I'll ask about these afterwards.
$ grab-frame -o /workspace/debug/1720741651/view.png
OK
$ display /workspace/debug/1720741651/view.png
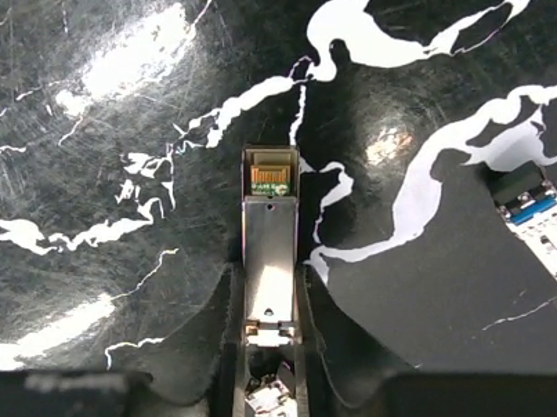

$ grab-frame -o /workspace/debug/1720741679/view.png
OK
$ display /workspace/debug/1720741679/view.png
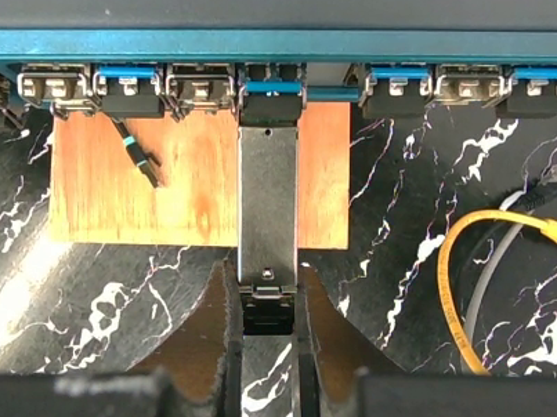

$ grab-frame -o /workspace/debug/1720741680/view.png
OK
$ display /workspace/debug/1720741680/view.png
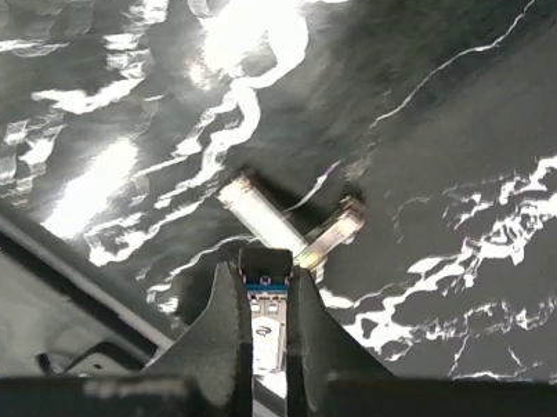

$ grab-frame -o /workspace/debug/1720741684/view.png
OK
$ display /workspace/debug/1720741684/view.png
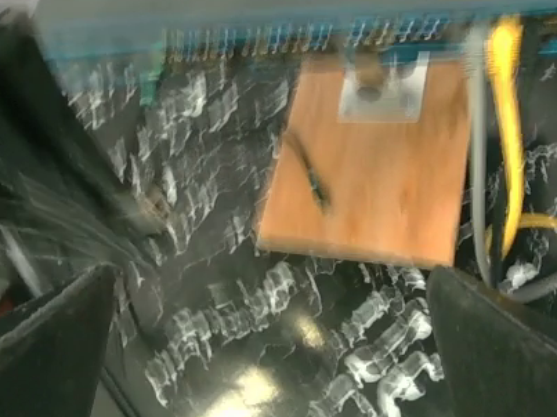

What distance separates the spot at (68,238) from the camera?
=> 10.1 in
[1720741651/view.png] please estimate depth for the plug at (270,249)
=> 5.5 in
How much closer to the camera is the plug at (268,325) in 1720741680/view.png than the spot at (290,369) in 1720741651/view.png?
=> 1.2 in
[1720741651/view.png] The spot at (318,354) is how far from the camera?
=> 3.4 in
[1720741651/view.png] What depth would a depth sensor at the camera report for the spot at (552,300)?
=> 6.1 in
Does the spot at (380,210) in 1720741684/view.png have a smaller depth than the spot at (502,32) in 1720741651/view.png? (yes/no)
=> No
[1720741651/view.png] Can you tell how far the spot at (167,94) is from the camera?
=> 4.9 in
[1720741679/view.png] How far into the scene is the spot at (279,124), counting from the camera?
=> 4.9 in
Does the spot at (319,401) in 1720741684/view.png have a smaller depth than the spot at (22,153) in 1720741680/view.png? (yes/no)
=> No
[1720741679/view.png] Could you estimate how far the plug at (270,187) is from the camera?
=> 5.1 in
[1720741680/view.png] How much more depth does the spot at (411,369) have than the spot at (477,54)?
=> 4.4 in
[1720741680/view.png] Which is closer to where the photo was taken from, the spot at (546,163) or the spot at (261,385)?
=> The spot at (546,163)
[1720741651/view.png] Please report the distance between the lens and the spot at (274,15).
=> 4.6 in
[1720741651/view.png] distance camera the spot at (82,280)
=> 6.1 in
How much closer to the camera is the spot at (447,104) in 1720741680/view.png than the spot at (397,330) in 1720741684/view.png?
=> 13.3 in
